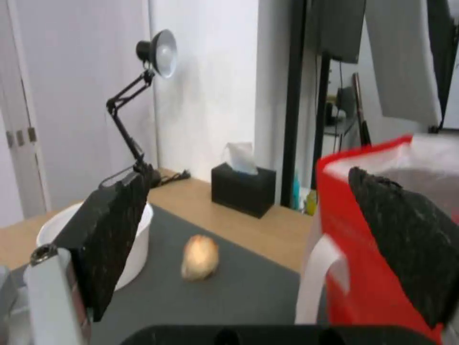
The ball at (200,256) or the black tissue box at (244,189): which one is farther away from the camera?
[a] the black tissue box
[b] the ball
[a]
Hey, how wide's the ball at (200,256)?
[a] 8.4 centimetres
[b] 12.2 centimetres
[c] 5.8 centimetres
[a]
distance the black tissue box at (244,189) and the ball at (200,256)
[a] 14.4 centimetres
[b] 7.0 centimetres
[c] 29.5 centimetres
[c]
